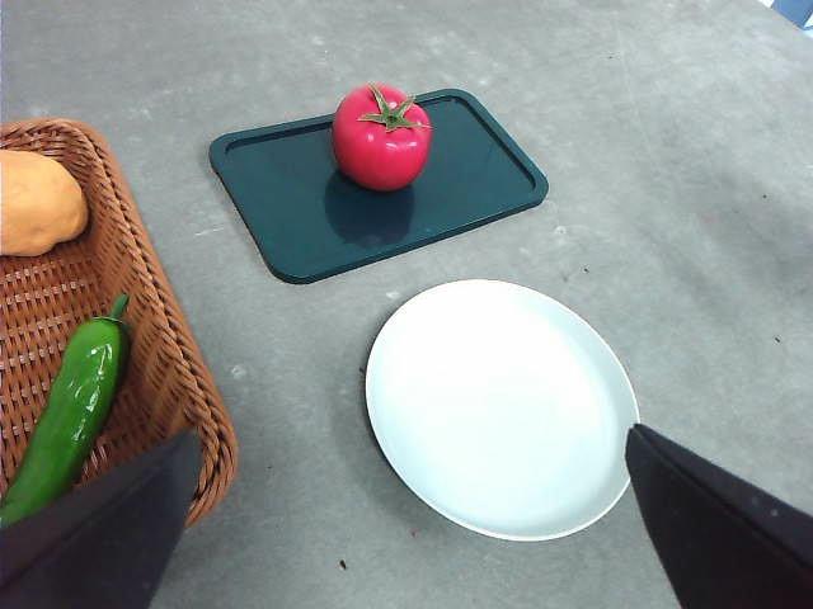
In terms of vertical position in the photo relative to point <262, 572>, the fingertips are further up.
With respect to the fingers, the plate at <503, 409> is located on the right.
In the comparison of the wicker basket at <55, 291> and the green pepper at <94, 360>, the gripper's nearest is the green pepper.
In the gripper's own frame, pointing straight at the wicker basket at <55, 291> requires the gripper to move down.
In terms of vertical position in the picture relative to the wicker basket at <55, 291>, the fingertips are further down.
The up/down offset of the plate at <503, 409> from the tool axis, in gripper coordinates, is 13.2 cm down.
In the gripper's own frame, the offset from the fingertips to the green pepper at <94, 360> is 17.7 cm to the left, 6.9 cm down and 18.2 cm forward.
